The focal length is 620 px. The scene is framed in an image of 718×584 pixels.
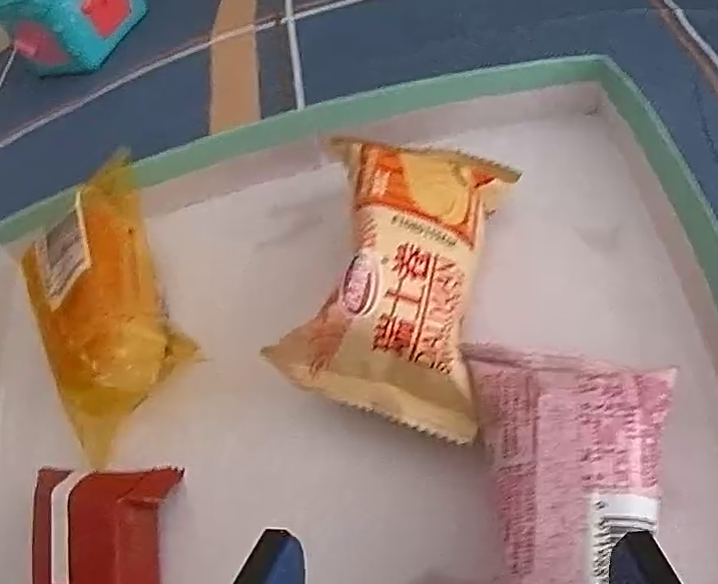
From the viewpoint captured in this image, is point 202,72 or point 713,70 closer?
point 713,70

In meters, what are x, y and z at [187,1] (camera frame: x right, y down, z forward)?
(-0.123, -0.203, 0.383)

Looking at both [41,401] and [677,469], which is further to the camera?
[41,401]

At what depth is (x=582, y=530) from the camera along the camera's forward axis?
0.436ft

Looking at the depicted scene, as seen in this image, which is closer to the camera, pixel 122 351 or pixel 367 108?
pixel 122 351

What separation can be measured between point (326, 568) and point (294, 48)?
25.7 centimetres

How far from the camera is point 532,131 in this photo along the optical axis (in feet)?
0.814

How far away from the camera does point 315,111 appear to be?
0.798 ft

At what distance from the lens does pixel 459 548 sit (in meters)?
0.171

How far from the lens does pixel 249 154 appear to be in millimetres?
255

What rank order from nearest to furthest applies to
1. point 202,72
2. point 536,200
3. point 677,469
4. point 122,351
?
point 677,469 < point 122,351 < point 536,200 < point 202,72

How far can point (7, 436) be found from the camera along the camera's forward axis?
23.3 centimetres

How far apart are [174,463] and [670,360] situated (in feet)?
0.578

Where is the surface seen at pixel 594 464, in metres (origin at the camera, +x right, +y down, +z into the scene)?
(0.059, 0.043, 0.142)

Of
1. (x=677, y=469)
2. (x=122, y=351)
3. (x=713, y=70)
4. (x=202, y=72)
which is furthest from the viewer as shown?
(x=202, y=72)

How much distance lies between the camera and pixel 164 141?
0.981ft

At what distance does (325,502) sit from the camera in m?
0.188

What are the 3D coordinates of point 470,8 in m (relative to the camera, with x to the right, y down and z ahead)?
(0.054, -0.155, 0.304)

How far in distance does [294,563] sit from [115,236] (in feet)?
0.480

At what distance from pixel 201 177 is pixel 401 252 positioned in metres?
0.121

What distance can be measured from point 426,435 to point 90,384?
4.54 inches

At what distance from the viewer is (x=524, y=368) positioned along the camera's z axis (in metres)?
0.167

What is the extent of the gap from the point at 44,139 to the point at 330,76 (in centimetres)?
18.3
